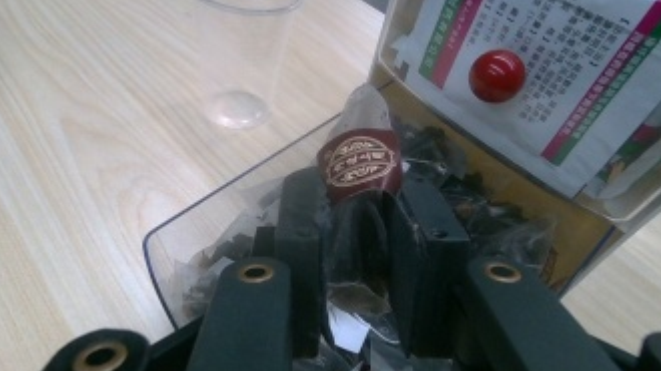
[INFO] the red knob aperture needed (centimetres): 1.7
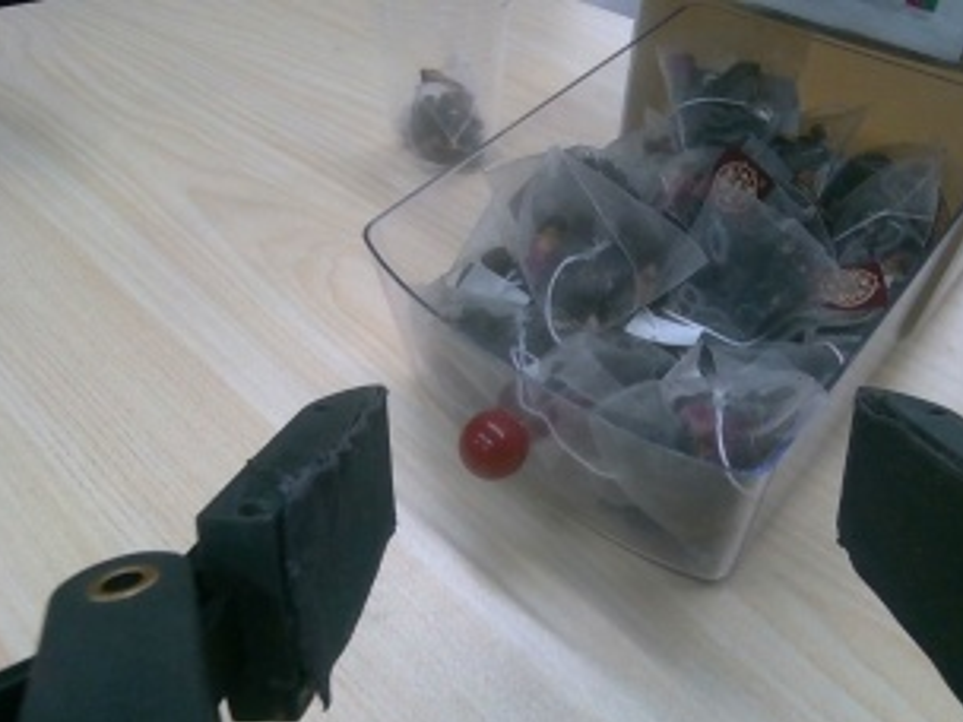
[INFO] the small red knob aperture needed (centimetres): 1.7
